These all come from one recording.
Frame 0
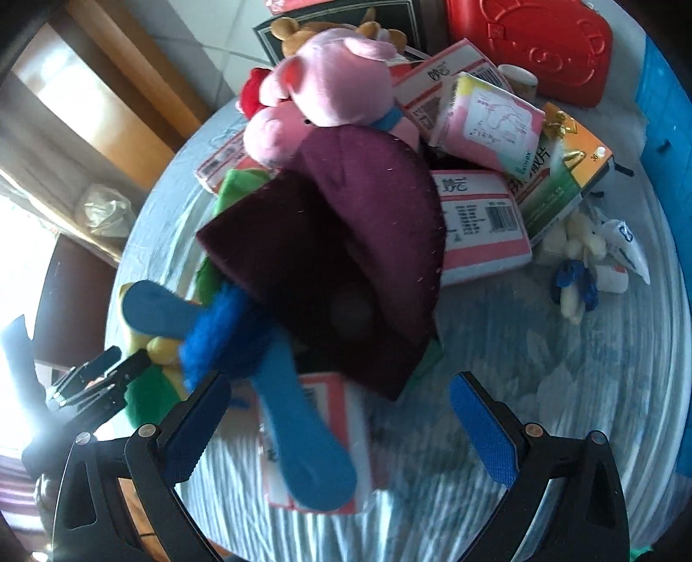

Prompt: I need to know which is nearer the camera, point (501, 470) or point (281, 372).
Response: point (501, 470)

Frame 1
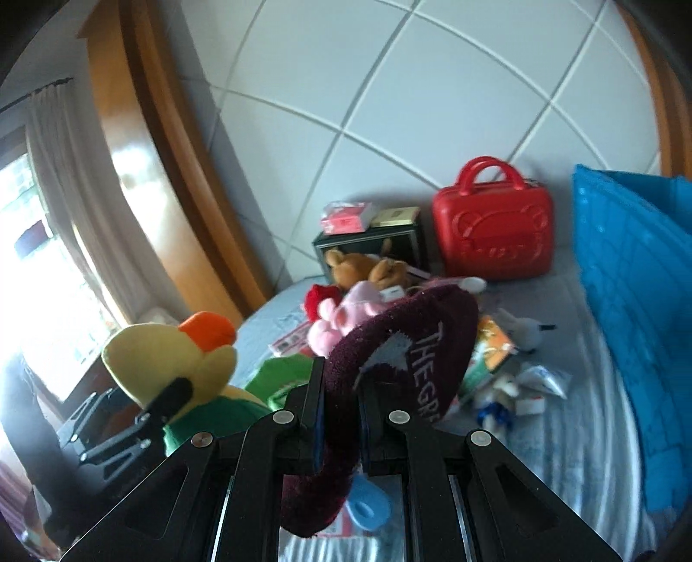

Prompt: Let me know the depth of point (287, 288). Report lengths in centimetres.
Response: 95 centimeters

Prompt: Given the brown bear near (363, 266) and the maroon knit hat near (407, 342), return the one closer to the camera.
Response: the maroon knit hat

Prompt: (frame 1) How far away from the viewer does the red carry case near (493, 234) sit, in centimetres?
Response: 52 centimeters

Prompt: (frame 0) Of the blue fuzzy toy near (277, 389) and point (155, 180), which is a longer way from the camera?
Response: point (155, 180)

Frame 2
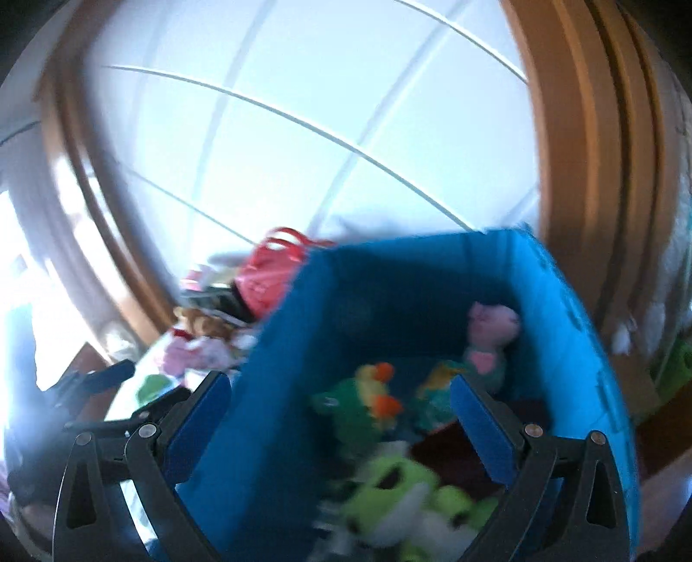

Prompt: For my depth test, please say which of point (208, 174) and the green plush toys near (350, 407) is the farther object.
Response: point (208, 174)

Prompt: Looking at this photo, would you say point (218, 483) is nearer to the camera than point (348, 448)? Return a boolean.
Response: true

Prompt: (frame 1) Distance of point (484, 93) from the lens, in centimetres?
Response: 46 centimeters

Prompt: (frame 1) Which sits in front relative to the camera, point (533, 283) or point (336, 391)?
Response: point (336, 391)

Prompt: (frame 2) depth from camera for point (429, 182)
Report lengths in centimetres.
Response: 59 centimeters

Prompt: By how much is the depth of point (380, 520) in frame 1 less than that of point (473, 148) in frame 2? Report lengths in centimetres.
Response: 27 centimeters

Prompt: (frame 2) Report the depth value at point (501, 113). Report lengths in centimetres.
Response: 43 centimeters

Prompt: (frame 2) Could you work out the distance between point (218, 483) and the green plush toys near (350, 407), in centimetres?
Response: 22 centimeters

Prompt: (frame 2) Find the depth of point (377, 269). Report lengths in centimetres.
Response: 49 centimeters

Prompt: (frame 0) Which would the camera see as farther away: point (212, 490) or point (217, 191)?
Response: point (217, 191)

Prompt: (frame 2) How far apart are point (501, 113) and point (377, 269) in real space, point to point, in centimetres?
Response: 48 centimeters

